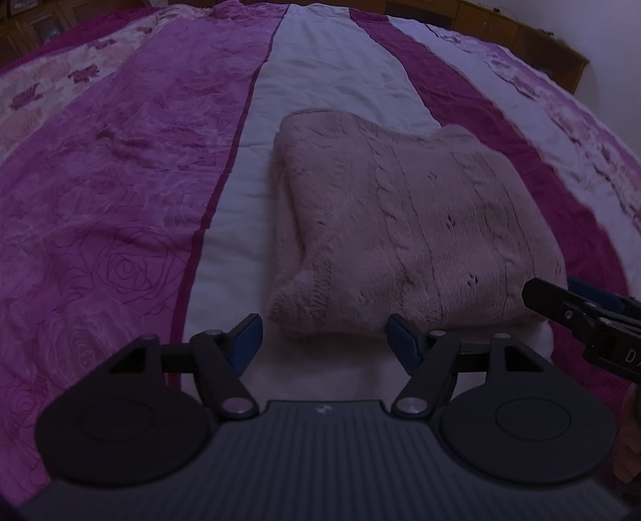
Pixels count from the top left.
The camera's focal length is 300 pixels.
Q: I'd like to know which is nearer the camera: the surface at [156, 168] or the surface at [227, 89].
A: the surface at [156, 168]
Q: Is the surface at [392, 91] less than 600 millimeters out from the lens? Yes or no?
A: yes
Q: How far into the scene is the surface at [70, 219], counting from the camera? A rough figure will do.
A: 202 millimeters
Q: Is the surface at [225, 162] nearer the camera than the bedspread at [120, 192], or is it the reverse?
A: the bedspread at [120, 192]
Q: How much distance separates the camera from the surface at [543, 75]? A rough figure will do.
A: 897 millimeters
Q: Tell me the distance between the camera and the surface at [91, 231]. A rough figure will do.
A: 193 millimeters
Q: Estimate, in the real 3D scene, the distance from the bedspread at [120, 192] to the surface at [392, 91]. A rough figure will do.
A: 438 millimeters
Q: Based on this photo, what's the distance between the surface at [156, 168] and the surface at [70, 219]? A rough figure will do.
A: 106 millimeters
